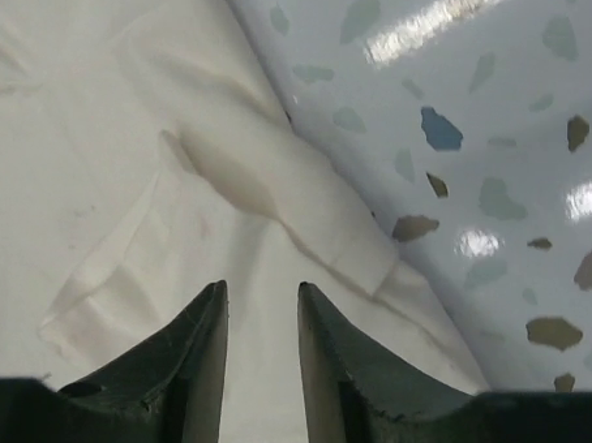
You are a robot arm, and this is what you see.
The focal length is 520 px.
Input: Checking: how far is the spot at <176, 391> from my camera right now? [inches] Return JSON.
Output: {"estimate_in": 3}
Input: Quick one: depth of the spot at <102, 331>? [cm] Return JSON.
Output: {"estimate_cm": 32}
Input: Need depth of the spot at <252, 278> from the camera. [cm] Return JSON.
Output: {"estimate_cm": 27}
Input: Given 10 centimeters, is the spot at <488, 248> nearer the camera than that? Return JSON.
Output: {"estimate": false}
